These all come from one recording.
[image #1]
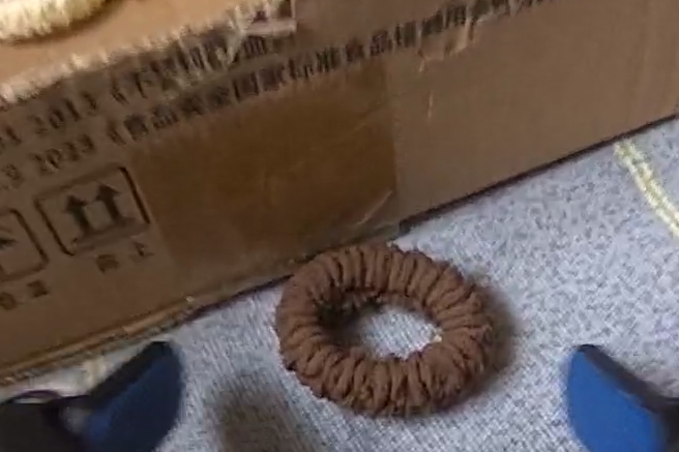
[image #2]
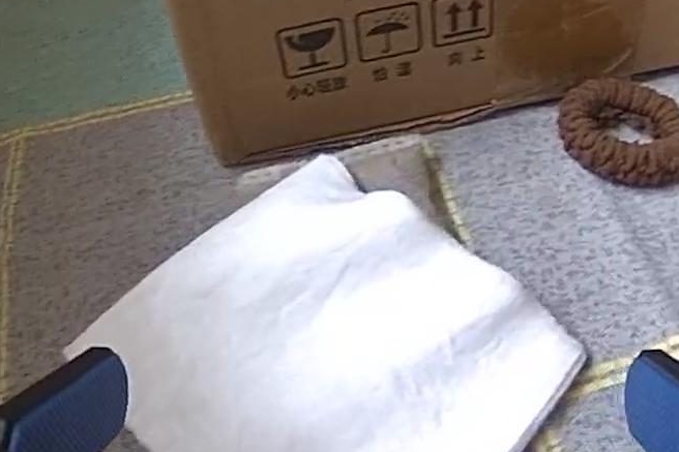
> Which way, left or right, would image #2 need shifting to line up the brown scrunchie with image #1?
Left
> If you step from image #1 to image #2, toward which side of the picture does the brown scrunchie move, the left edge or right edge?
Right edge
